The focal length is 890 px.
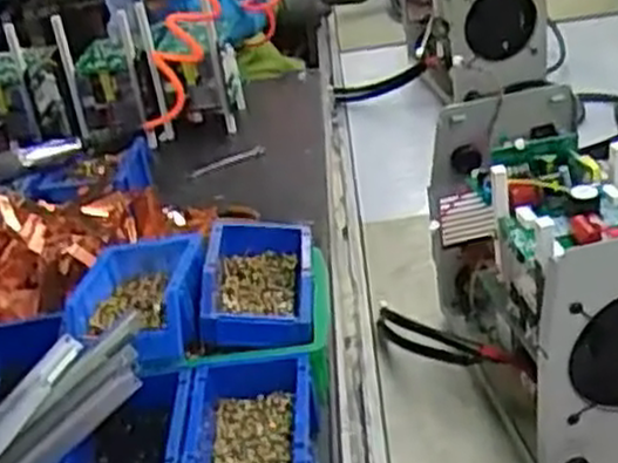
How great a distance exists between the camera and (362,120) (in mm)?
1510

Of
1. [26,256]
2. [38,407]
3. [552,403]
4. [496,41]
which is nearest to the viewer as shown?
[552,403]

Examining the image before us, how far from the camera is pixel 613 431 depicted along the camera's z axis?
670mm

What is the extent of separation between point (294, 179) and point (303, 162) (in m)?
0.061

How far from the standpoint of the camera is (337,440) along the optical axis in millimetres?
787

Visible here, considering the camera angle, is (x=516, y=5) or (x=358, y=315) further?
(x=516, y=5)

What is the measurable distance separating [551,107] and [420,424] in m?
0.322

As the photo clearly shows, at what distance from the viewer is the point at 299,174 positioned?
4.396 feet

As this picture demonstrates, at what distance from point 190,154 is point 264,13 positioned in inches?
20.15

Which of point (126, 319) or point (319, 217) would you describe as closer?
point (126, 319)

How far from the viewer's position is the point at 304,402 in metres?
0.729

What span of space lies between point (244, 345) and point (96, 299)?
16.5cm

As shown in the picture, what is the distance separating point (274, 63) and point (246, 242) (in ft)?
3.844

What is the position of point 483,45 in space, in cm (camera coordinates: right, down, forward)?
(27.2, -28.9, 138.3)

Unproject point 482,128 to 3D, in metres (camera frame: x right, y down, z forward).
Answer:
(0.160, -0.095, 0.814)

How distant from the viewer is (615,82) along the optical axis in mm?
1578

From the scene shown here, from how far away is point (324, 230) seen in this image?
3.951 feet

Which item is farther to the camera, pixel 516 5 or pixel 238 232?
pixel 516 5

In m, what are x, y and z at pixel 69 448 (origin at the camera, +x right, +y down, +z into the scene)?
(-0.190, 0.173, 0.704)

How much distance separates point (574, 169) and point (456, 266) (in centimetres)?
21.4

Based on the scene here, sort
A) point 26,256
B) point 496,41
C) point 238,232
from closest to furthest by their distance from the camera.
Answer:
point 238,232 < point 26,256 < point 496,41

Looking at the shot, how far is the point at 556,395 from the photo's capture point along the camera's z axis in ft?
2.107

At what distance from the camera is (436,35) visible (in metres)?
1.475
